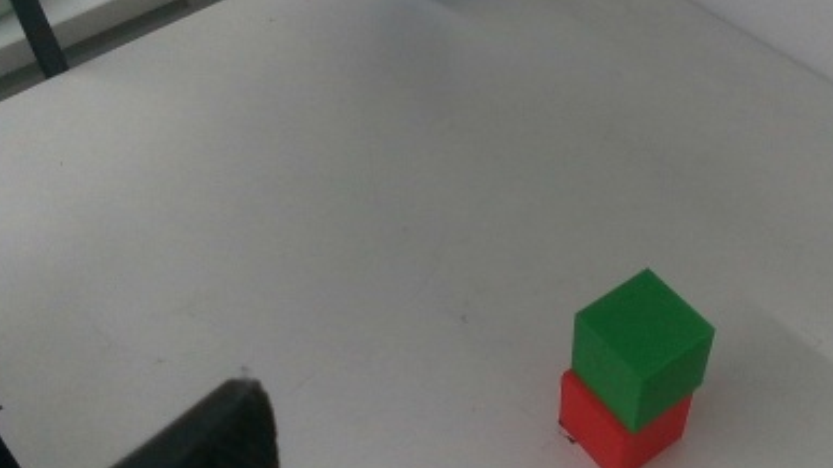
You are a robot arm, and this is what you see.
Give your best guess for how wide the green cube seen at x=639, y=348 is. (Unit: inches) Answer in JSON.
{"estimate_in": 2.6}
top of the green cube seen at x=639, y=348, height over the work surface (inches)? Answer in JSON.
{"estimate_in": 4.3}
